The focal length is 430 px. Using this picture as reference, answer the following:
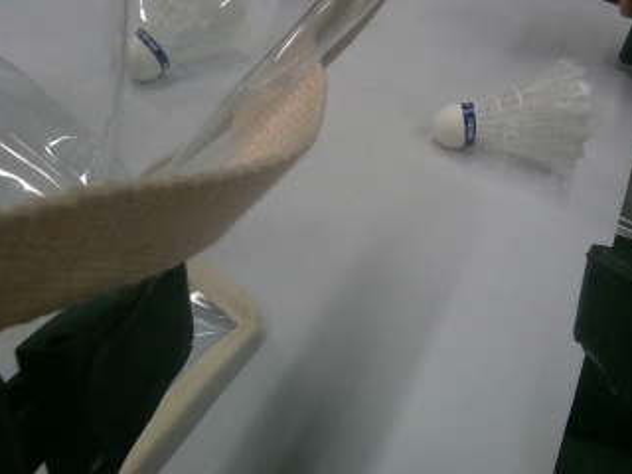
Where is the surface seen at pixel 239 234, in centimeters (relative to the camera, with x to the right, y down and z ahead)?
(-3.5, -0.1, 20.2)

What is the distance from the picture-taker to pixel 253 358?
0.537ft

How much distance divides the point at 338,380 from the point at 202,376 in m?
0.050

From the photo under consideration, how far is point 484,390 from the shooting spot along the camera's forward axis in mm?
164

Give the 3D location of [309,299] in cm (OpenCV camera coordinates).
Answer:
(-0.3, 2.6, 18.3)

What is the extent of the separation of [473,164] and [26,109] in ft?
0.835

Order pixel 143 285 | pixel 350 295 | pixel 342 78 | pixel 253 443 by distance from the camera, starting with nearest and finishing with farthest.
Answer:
pixel 143 285 < pixel 253 443 < pixel 350 295 < pixel 342 78

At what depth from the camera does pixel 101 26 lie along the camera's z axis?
308mm

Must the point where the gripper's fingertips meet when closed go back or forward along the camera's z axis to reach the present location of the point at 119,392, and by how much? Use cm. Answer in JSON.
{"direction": "back", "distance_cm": 4.5}

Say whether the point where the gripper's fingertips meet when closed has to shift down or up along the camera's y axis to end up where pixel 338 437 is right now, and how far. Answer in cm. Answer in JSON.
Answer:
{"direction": "down", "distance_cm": 6.2}

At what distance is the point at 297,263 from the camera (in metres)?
0.194

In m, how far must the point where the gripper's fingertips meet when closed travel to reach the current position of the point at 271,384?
0.072

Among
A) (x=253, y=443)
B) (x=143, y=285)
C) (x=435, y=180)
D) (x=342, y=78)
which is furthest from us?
(x=342, y=78)

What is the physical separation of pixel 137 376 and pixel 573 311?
19.1cm

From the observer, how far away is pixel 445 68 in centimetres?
32.4

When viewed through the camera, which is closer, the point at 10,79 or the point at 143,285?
the point at 143,285

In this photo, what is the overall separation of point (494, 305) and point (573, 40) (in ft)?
1.078

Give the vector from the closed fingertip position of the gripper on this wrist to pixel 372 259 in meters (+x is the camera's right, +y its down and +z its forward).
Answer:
(0.011, 0.003, 0.087)

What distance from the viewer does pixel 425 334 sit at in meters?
0.177

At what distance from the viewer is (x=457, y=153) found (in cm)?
25.8

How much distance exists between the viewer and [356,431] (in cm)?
15.0

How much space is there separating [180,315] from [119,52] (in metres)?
0.256

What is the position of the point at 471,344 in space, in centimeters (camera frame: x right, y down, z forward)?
(6.5, 4.5, 17.6)

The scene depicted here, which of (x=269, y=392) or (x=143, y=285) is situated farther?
(x=269, y=392)

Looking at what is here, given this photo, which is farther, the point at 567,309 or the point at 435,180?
the point at 435,180

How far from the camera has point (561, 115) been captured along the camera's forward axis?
221 millimetres
